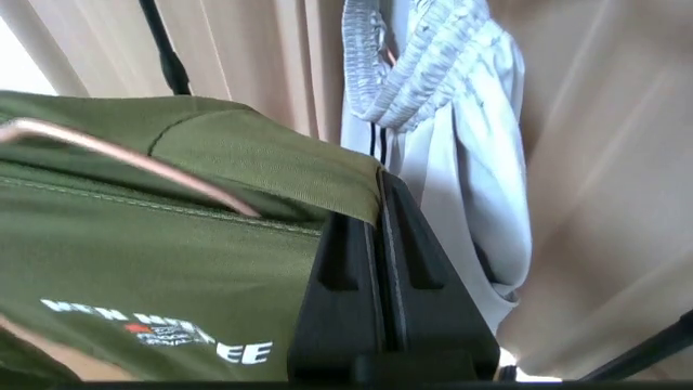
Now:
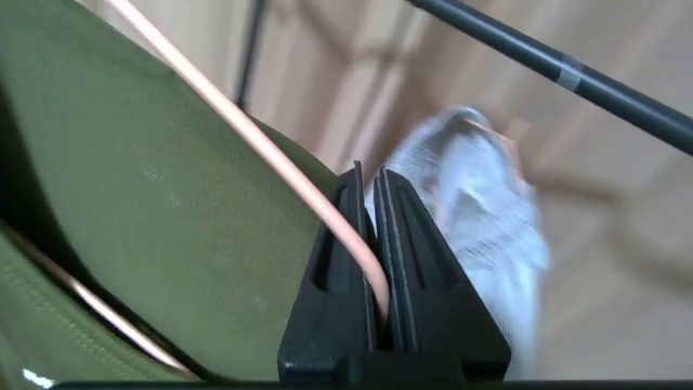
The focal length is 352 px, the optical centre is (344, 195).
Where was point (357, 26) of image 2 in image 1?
out of view
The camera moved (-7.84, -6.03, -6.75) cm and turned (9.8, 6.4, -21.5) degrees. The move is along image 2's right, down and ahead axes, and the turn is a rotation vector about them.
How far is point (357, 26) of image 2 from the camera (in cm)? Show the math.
Match in image 1: out of view, so can't triangulate
Depth ≈ 55.3 cm
